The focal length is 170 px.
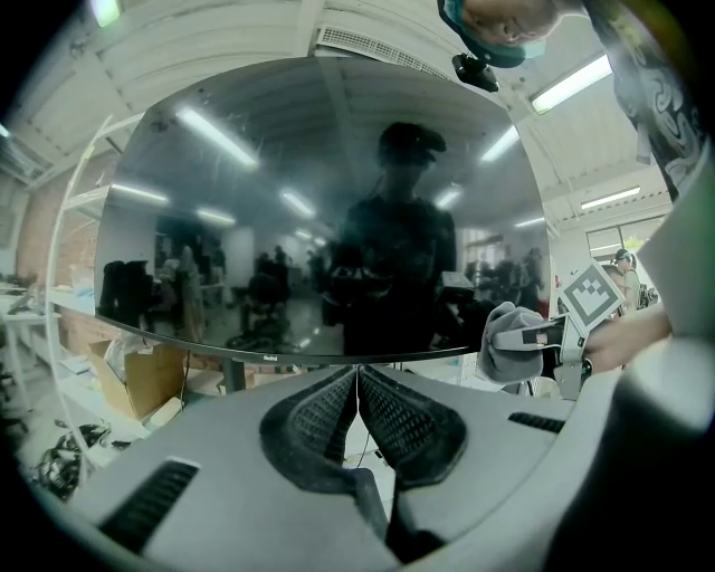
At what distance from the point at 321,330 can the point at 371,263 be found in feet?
0.399

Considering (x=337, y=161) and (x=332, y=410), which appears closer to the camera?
(x=332, y=410)

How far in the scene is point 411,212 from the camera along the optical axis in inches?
9.02

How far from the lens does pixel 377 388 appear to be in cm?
8.5

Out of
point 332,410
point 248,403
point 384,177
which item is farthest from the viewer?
point 384,177

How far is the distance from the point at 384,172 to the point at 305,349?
0.960 ft

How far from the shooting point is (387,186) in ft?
0.738

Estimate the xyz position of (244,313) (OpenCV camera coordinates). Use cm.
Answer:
(-17.5, 4.8, 23.2)

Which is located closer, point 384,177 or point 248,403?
point 248,403

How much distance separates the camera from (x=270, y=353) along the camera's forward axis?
23.4cm

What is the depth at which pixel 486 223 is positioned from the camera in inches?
9.25

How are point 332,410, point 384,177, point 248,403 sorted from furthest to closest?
point 384,177 → point 332,410 → point 248,403

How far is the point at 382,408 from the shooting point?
80 mm

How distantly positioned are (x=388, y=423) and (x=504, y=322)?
282mm

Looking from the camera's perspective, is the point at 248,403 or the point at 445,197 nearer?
the point at 248,403

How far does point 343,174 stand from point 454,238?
0.650 ft

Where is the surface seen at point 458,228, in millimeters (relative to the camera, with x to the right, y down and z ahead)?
(163, -87, 238)

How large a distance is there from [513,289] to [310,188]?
1.303 ft

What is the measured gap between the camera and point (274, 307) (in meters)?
0.234

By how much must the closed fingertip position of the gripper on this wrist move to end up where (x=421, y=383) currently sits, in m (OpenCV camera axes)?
(0.025, -0.002, -0.035)

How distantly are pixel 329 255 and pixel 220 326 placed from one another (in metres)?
0.218

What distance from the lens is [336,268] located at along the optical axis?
23.2 cm

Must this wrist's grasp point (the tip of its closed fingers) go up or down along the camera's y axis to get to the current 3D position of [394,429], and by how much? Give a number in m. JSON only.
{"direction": "down", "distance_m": 0.024}

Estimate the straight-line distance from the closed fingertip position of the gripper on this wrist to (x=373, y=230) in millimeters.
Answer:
173

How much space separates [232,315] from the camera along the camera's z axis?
0.231 meters

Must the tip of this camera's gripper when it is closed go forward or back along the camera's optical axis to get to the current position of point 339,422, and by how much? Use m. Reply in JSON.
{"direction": "back", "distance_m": 0.023}

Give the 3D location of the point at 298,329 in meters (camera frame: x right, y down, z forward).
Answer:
(-0.086, 0.069, 0.237)
